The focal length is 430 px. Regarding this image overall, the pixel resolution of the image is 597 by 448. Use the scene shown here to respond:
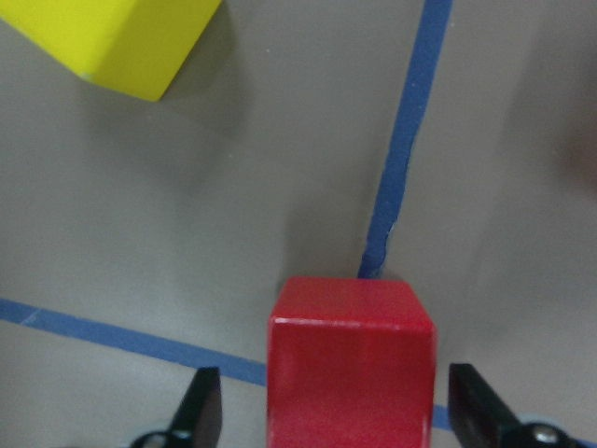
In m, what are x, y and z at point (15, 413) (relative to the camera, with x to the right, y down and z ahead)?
(-0.132, 0.088, 0.199)

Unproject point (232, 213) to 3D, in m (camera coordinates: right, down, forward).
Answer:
(-0.027, -0.004, 0.176)

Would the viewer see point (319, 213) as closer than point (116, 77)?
No

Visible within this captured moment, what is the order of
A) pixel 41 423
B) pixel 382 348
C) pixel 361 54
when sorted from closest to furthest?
pixel 382 348
pixel 361 54
pixel 41 423

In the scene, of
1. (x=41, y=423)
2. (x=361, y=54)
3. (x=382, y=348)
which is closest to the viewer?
(x=382, y=348)

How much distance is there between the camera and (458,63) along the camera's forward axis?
159 mm

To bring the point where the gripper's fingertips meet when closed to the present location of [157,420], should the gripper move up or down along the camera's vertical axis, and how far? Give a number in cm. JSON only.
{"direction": "down", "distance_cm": 2.9}

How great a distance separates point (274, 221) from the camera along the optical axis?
6.86 inches

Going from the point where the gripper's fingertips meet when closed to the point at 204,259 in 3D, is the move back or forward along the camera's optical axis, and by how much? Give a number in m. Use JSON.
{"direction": "forward", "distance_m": 0.019}

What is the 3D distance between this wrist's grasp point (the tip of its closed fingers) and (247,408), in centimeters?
4.8

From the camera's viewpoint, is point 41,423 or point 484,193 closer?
point 484,193

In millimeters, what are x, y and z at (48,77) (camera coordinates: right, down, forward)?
(-103, -60, 176)

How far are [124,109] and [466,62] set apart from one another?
0.437 ft

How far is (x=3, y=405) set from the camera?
0.20m

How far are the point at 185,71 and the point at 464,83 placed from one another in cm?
10.6

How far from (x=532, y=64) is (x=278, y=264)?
4.75 inches

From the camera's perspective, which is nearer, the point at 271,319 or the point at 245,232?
the point at 271,319

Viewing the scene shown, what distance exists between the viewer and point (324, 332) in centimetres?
12.6

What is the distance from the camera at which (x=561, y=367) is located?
170 millimetres

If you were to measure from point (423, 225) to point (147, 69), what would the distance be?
11.4 cm

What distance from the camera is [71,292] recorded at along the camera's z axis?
0.19 m

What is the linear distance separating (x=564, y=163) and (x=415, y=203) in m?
0.06

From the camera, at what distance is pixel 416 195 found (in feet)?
0.55

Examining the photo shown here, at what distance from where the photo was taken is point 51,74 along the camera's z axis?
0.18 m

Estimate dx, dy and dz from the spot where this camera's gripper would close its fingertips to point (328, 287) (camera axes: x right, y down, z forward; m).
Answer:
(-0.001, -0.034, 0.000)

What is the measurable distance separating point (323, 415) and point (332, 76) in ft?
0.39

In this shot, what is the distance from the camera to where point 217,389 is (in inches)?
5.70
